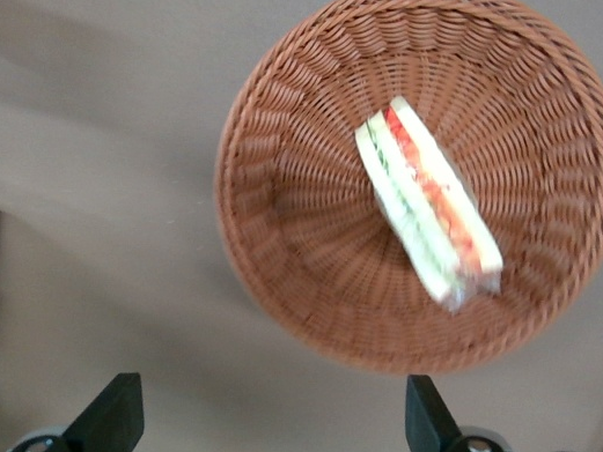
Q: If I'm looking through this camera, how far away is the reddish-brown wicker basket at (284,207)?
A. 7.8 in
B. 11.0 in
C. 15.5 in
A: C. 15.5 in
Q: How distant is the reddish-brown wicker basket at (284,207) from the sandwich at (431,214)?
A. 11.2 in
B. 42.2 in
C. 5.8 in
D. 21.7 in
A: C. 5.8 in
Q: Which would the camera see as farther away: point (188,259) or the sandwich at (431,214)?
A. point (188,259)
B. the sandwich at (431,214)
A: A. point (188,259)
